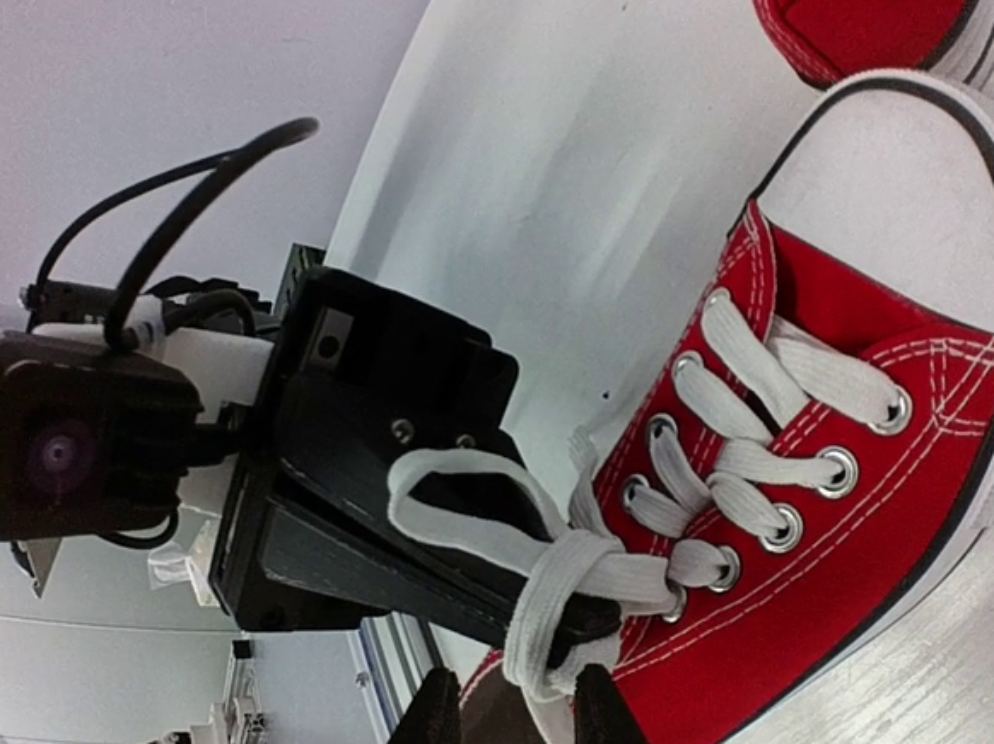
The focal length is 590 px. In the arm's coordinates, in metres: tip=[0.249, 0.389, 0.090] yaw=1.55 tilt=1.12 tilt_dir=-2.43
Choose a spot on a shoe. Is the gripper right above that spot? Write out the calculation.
Shoe: pixel (836, 29)
Going straight down, the gripper lands at: (566, 678)
Gap right in the image ~ 0.064 m
Gap up in the image ~ 0.127 m
Image right, in the arm's axes = (cos(yaw), sin(yaw)) = (cos(1.55), sin(1.55)) = (0.021, 1.000)
Image up, in the arm's axes = (-sin(yaw), cos(yaw)) = (-1.000, 0.021)
Move = gap right * image right + gap up * image up = 0.064 * (0.021, 1.000) + 0.127 * (-1.000, 0.021) = (-0.126, 0.067) m
Target = tip + move = (0.249, 0.389) + (-0.126, 0.067) = (0.123, 0.456) m
Distance to move = sqrt((-0.126)**2 + 0.067**2) = 0.143 m
Lined up (within 0.02 m)? 0.143 >= 0.02, so no
